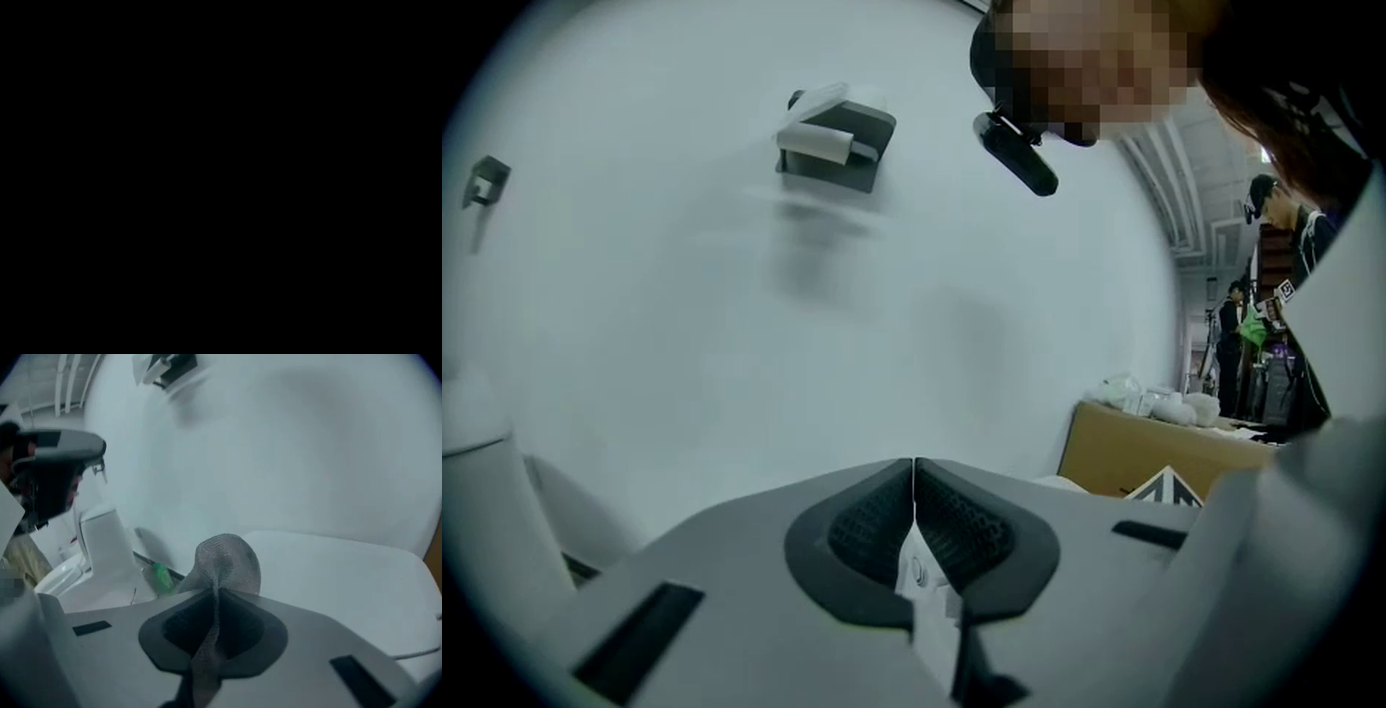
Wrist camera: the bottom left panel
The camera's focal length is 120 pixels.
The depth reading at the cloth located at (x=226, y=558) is 119 millimeters.
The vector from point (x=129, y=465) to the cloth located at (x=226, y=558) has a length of 809 millimeters.
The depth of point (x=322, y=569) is 140 millimeters.
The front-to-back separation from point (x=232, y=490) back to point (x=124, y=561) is 149 millimeters.
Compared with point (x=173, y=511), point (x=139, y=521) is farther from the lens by 222 millimeters.
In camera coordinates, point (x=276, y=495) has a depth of 284 millimeters.
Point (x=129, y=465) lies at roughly 544 millimeters from the camera.
